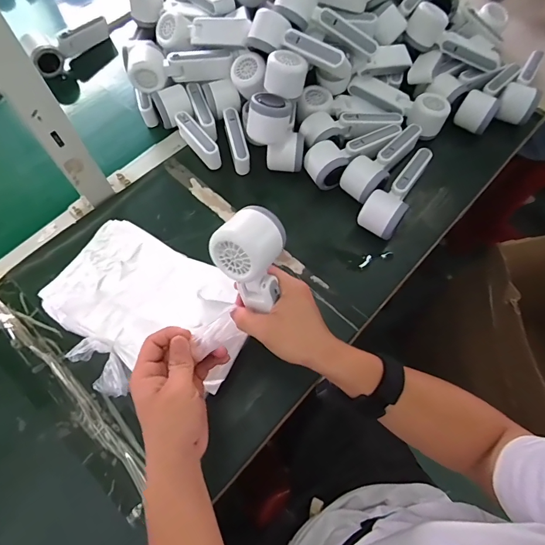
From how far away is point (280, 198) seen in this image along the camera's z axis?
0.60m

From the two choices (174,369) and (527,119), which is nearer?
(174,369)

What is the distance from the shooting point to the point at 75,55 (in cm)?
73.3

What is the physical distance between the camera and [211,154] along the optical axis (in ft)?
1.93

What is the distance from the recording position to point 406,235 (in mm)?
574

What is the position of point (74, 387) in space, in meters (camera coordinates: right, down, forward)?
(-0.247, 0.144, 0.479)

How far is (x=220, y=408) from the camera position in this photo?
0.54m

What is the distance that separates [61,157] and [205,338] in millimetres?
305

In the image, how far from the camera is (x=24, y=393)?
1.573ft

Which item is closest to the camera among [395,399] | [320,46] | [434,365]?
[395,399]

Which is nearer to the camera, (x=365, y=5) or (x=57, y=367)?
(x=57, y=367)

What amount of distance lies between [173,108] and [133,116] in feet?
0.28

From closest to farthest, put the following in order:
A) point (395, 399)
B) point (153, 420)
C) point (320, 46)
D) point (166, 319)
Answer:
point (153, 420)
point (395, 399)
point (166, 319)
point (320, 46)

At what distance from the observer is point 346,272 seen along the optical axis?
21.31 inches

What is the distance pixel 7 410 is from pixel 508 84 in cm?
89.1

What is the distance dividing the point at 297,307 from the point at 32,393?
14.11 inches

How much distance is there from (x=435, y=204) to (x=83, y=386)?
573 mm

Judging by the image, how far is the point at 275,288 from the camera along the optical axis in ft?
1.26

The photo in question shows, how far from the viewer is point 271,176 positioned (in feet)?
2.00

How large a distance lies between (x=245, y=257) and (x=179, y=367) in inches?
4.77

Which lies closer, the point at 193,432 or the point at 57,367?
the point at 193,432

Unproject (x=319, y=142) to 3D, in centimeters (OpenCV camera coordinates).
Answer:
(7.1, -19.9, 58.6)

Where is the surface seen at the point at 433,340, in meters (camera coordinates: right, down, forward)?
(0.412, 0.174, 0.977)
